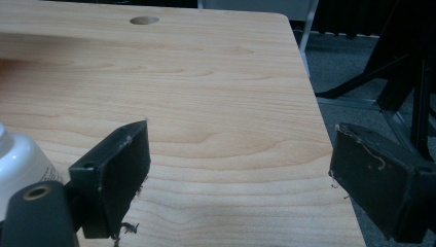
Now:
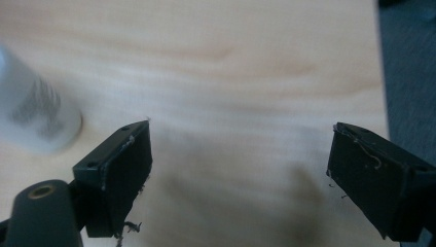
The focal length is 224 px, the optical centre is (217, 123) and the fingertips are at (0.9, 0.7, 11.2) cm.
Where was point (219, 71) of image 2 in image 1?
[201, 151]
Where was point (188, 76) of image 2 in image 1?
[175, 157]
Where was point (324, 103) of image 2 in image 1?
[290, 170]
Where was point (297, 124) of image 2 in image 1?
[271, 189]
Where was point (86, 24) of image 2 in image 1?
[88, 122]
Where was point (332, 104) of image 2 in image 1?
[297, 170]
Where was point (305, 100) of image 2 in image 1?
[275, 169]
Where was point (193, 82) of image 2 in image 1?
[180, 163]
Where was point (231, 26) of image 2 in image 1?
[209, 116]
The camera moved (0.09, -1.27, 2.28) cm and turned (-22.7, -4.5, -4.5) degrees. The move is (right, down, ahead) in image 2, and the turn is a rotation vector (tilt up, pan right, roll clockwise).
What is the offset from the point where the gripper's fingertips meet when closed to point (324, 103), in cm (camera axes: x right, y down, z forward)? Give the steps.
Match in image 1: (290, 170)
Lens distortion: small
With the camera's turn undone = (290, 170) rotated by (22.7, 4.5, 4.5) degrees = (309, 87)
Disparity in y = 87 - 103 = -16 px
Pixels from centre = 87 - 123 = -36 px
Depth = (focal length * move down - pixels from centre * move ahead) / disparity = (224 * (-1.27) - (-36) * 2.28) / (-16) = (-284.48 - (-82.08)) / (-16) = -202.4 / (-16) = 12.7 cm
Right of the camera = (x - centre x) * depth / focal length = (324 - 217) * 12.7 / 224 = 6.1 cm
Down from the camera = (y - centre y) * depth / focal length = (103 - 123) * 12.7 / 224 = -1.1 cm
Offset = (right, down, depth) - fingertips = (6.1, -1.1, 12.7) - (0.9, 0.7, 11.2) = (5.2, -1.8, 1.5) cm
Would closing now pinch that exact spot? no
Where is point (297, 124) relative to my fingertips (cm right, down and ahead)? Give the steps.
Match in image 1: (271, 189)
Lens distortion: small, but the shift is too small to rely on once the turn is undone
Depth ~ 12.4 cm
Right of the camera = (x - centre x) * depth / focal length = (297 - 217) * 12.4 / 224 = 4.4 cm
Down from the camera = (y - centre y) * depth / focal length = (124 - 123) * 12.4 / 224 = 0.1 cm
Offset = (right, down, depth) - fingertips = (4.4, 0.1, 12.4) - (0.9, 0.7, 11.2) = (3.5, -0.6, 1.2) cm
Would closing now pinch that exact spot? maybe
